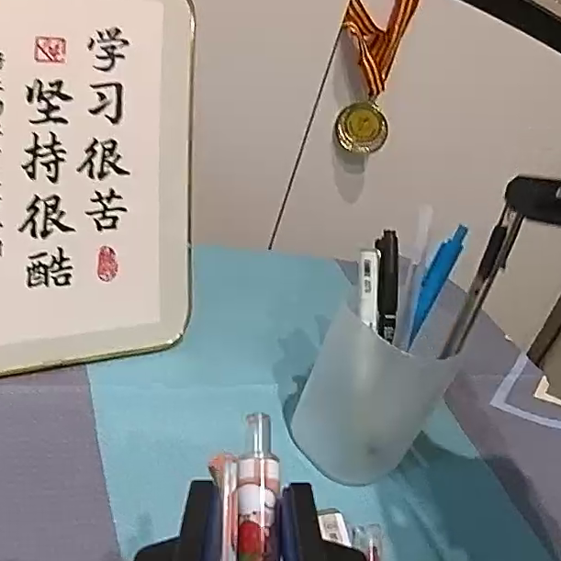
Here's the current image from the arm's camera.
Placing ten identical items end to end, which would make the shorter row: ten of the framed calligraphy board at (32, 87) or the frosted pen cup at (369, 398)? the frosted pen cup
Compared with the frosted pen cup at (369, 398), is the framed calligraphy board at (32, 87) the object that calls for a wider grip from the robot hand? yes
